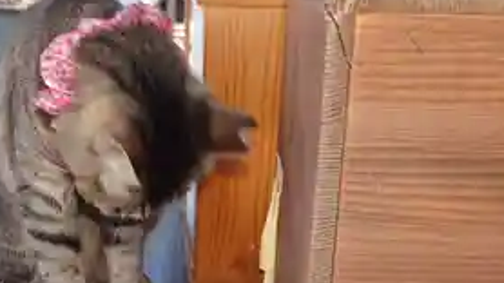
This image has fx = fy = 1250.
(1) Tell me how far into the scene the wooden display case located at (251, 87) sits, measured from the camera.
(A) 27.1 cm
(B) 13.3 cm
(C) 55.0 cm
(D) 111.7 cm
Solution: D
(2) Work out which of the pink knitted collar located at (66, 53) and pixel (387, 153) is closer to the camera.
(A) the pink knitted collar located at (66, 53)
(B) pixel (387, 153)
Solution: B
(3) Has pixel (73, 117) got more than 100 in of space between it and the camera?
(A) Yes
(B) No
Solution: B
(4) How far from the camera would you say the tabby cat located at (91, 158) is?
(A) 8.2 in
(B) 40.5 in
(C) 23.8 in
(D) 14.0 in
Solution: B
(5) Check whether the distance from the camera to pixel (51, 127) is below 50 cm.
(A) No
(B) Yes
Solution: A
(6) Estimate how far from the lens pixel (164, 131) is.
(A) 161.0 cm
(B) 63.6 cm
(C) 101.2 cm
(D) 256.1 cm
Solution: C
